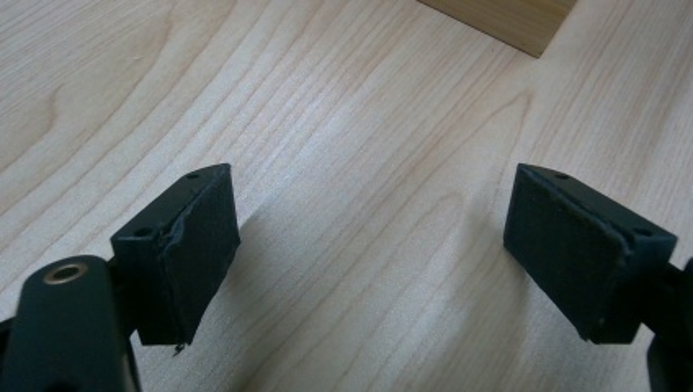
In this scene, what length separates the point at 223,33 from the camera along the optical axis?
0.443ft

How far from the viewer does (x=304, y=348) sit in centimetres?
8.9

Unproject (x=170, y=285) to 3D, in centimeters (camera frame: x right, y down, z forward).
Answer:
(-3.1, 1.6, 6.2)

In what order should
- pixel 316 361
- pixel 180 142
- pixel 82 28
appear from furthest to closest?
1. pixel 82 28
2. pixel 180 142
3. pixel 316 361

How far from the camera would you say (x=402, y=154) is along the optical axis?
0.113 m

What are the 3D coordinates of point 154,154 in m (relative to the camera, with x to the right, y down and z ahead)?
(-0.061, -0.013, 0.113)

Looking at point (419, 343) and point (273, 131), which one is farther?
point (273, 131)

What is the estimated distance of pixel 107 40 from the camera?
0.133 meters

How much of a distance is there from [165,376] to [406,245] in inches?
2.75

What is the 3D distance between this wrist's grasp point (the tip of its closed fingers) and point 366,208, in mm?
8

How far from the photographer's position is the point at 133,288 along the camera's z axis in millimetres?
62

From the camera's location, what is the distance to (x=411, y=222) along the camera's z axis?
0.103 m

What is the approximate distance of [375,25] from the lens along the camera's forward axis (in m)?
0.137

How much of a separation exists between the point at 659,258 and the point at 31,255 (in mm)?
145

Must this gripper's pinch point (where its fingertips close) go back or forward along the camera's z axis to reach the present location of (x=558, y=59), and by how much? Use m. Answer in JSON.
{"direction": "forward", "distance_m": 0.018}

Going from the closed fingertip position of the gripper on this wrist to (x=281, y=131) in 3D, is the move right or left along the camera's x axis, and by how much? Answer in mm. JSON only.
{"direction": "left", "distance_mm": 31}

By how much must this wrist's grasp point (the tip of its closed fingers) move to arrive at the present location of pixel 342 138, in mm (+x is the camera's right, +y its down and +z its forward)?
(-11, -21, 4)

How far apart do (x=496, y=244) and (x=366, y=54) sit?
3.16 inches

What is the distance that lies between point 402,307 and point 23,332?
0.075m

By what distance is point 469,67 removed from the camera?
12.8 cm

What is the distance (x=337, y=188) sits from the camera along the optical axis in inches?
4.25

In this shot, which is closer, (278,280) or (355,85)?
(278,280)

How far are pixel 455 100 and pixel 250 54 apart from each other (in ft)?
0.248

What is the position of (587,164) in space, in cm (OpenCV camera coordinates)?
(7.6, -1.0, 11.2)

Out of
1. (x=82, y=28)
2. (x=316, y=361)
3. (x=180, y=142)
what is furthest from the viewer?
(x=82, y=28)

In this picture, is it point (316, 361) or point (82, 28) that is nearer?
point (316, 361)
